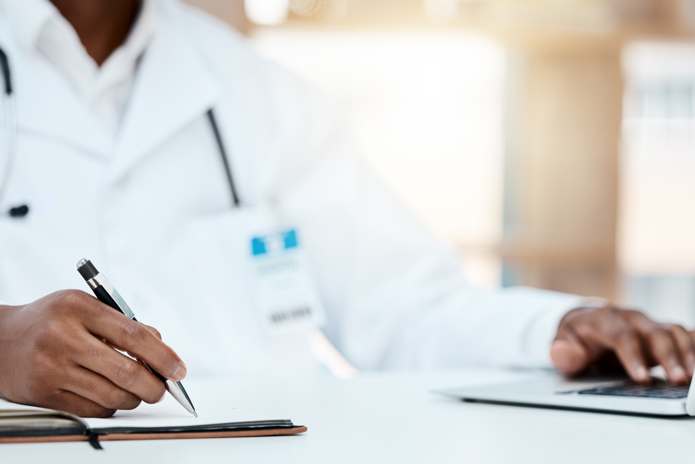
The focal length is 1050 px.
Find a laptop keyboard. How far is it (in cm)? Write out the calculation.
Location: (643, 390)
Edges: (577, 392), (688, 389)
Span in the image = sqrt((688 - 577)**2 + (392 - 389)**2) = 111 px
True span ~ 9.1 cm
Distance = focal length * true span / span in the image = 1050 * 9.1 / 111 = 86.1 cm
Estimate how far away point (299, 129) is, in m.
1.32
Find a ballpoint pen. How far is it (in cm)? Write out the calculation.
Location: (123, 307)
Edges: (81, 260), (195, 416)
Span in the image = sqrt((195 - 81)**2 + (416 - 260)**2) = 193 px
True span ~ 12.8 cm
Distance = focal length * true span / span in the image = 1050 * 12.8 / 193 = 69.6 cm
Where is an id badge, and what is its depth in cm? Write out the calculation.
Location: (283, 283)
Edges: (268, 234), (299, 330)
Span in the image = sqrt((299 - 268)**2 + (330 - 234)**2) = 101 px
True span ~ 11.4 cm
Distance = focal length * true span / span in the image = 1050 * 11.4 / 101 = 118.5 cm
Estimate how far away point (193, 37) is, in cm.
135.7
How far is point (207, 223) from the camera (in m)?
1.20
